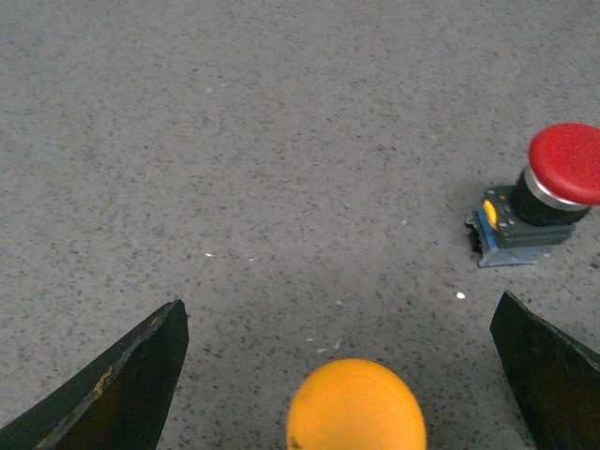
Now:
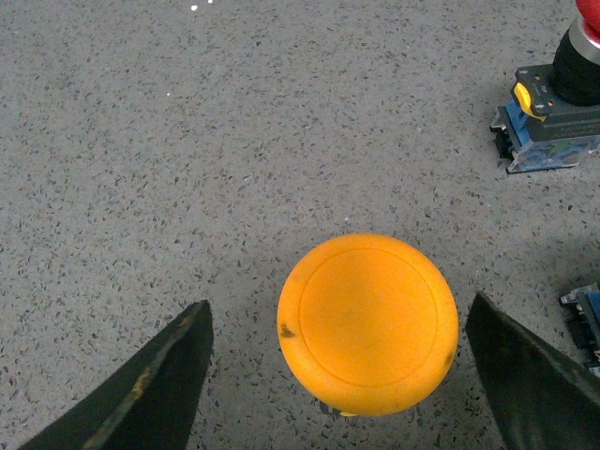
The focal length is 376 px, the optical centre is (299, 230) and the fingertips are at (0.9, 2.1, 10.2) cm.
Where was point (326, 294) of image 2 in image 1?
[326, 414]
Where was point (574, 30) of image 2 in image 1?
[527, 173]
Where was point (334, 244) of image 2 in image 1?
[333, 369]
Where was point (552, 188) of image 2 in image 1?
[515, 283]
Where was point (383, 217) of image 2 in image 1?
[371, 302]
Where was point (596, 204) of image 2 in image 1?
[551, 299]
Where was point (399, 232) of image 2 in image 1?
[384, 317]
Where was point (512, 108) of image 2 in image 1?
[482, 215]
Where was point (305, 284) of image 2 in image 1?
[311, 404]
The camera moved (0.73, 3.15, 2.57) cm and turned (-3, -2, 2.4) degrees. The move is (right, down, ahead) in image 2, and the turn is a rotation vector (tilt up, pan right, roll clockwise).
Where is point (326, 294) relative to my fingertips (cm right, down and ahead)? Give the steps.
In image 1: (326, 414)
Lens distortion: small
With the camera's turn undone = (326, 414) rotated by (3, 2, -2.4) degrees = (346, 389)
Shift in y = 389 - 294 = 95 px
Pixels from centre = 389 - 230 = 159 px
Depth = (focal length * move down - pixels from centre * move ahead) / shift = (376 * 3.15 - 159 * 2.57) / 95 = (1184.4 - 408.63) / 95 = 775.77 / 95 = 8.2 cm
Right of the camera = (x - centre x) * depth / focal length = (326 - 299) * 8.2 / 376 = 0.6 cm
Down from the camera = (y - centre y) * depth / focal length = (294 - 230) * 8.2 / 376 = 1.4 cm
From the fingertips = (right, down, depth) - fingertips = (0.6, 1.4, 8.2) - (0.9, 2.1, 10.2) = (-0.3, -0.7, -2.0) cm
Between the fingers? maybe
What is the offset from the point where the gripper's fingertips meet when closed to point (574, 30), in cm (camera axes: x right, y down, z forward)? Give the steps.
In image 1: (527, 173)
Lens distortion: small
With the camera's turn undone = (527, 173) rotated by (3, 2, -2.4) degrees = (545, 141)
Shift in y = 141 - 30 = 111 px
Pixels from centre = 141 - 230 = -89 px
Depth = (focal length * move down - pixels from centre * move ahead) / shift = (376 * 3.15 - (-89) * 2.57) / 111 = (1184.4 - (-228.73)) / 111 = 1413.13 / 111 = 12.7 cm
Right of the camera = (x - centre x) * depth / focal length = (574 - 299) * 12.7 / 376 = 9.3 cm
Down from the camera = (y - centre y) * depth / focal length = (30 - 230) * 12.7 / 376 = -6.8 cm
From the fingertips = (right, down, depth) - fingertips = (9.3, -6.8, 12.7) - (0.9, 2.1, 10.2) = (8.4, -8.9, 2.5) cm
Between the fingers? no
